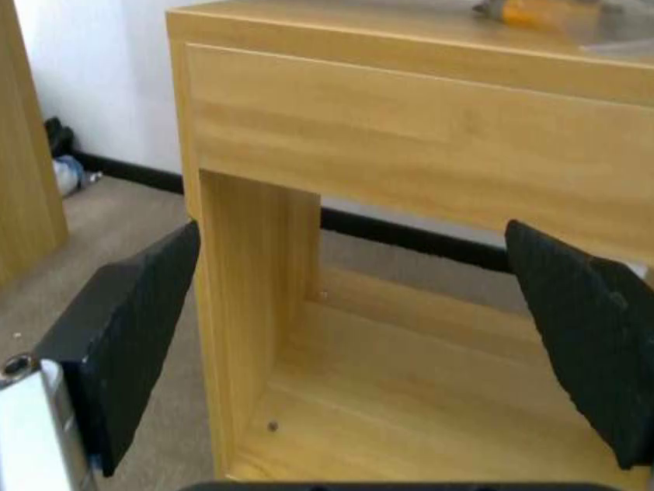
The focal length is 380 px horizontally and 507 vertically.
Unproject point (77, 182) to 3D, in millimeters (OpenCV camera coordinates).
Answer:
(-813, -153, 1213)

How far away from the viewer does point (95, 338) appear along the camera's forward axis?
8.1 centimetres

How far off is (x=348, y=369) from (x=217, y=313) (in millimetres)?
293

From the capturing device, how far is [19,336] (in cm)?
78.0

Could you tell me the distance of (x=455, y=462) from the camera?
1.790 ft

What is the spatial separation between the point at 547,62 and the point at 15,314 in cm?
103.1

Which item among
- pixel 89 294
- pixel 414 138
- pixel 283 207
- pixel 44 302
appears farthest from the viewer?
pixel 44 302

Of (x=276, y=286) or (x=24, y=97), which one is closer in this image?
(x=276, y=286)

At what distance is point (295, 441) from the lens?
21.69 inches

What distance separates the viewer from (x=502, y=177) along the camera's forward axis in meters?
0.267

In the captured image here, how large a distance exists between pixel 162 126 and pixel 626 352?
124.0cm

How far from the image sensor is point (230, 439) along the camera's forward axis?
50.9 cm

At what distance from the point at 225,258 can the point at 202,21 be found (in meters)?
0.191

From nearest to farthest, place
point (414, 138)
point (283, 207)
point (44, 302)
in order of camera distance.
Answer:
point (414, 138) < point (283, 207) < point (44, 302)

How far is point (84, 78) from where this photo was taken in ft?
3.837

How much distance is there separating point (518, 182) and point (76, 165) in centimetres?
136.0

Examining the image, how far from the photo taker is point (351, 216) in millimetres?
1057

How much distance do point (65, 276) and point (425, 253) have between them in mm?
918

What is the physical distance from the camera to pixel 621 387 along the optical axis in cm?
8.2

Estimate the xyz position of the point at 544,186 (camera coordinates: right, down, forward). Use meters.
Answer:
(0.150, -0.031, 0.260)

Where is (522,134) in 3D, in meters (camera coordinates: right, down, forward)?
(0.132, -0.057, 0.253)

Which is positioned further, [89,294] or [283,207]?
[283,207]

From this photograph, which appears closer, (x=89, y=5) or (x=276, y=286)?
(x=276, y=286)
